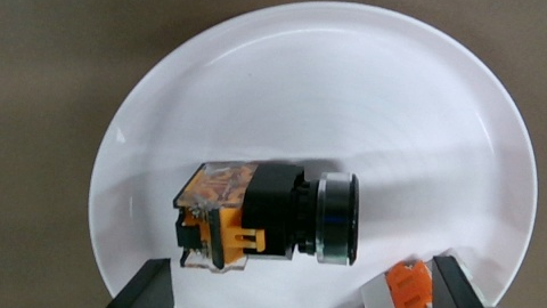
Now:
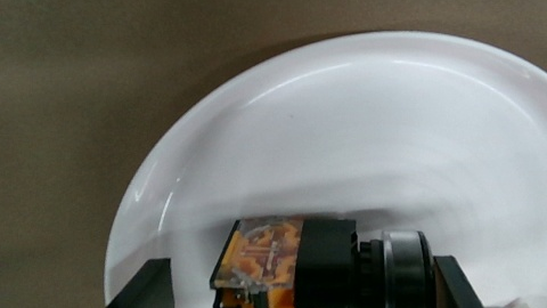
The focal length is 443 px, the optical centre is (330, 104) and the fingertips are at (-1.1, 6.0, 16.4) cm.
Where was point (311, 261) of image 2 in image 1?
[258, 190]
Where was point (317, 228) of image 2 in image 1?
[268, 169]
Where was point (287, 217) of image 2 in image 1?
[246, 162]
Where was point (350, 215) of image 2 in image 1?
[299, 163]
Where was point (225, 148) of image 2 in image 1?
[192, 100]
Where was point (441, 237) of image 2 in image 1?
[379, 188]
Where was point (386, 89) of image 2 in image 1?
[331, 54]
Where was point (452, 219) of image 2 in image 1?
[389, 172]
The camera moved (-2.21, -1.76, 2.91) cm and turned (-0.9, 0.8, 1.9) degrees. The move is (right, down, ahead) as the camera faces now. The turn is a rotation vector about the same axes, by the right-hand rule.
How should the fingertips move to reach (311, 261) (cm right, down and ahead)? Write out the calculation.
In image 1: (258, 190)
Lens distortion: small
Without the rotation = (258, 190) rotated by (0.9, -0.8, -1.9) degrees = (255, 185)
Disparity in y = 185 - 261 = -76 px
Pixels from centre = 185 - 104 = 81 px
Depth = (focal length · move down - pixels from centre · move ahead) / disparity = (443 · (-1.76) - 81 · 2.91) / (-76) = (-779.68 - 235.71) / (-76) = -1015.39 / (-76) = 13.4 cm
Right of the camera = (x - centre x) · depth / focal length = (311 - 330) · 13.4 / 443 = -0.6 cm
Down from the camera = (y - centre y) · depth / focal length = (261 - 104) · 13.4 / 443 = 4.7 cm
From the fingertips = (right, down, depth) - fingertips = (-0.6, 4.7, 13.4) - (-1.1, 6.0, 16.4) = (0.5, -1.3, -3.0) cm
Would the fingertips close on that exact spot? maybe
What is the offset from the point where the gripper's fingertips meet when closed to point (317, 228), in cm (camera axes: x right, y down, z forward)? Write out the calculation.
In image 1: (268, 169)
Lens distortion: small
Without the rotation = (268, 169) rotated by (0.9, -0.8, -1.9) degrees = (264, 164)
Disparity in y = 164 - 228 = -64 px
Pixels from centre = 164 - 104 = 60 px
Depth = (focal length · move down - pixels from centre · move ahead) / disparity = (443 · (-1.76) - 60 · 2.91) / (-64) = (-779.68 - 174.6) / (-64) = -954.28 / (-64) = 14.9 cm
Right of the camera = (x - centre x) · depth / focal length = (317 - 330) · 14.9 / 443 = -0.4 cm
Down from the camera = (y - centre y) · depth / focal length = (228 - 104) · 14.9 / 443 = 4.2 cm
From the fingertips = (right, down, depth) - fingertips = (-0.4, 4.2, 14.9) - (-1.1, 6.0, 16.4) = (0.7, -1.8, -1.5) cm
Would the fingertips close on that exact spot? no
